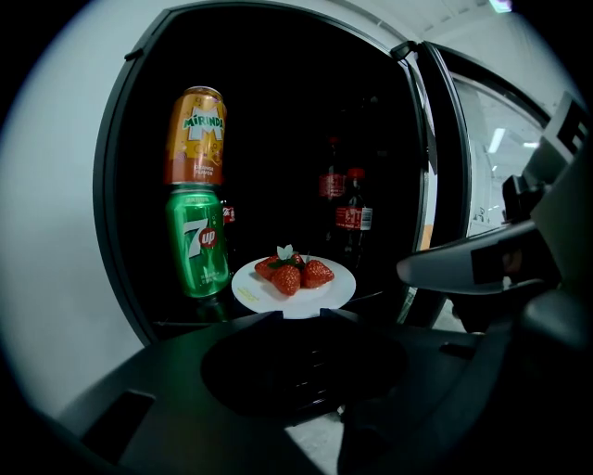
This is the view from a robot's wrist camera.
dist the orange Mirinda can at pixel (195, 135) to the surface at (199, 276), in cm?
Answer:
13.7
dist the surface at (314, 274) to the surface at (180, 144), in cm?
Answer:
17.8
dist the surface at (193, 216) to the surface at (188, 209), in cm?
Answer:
0.8
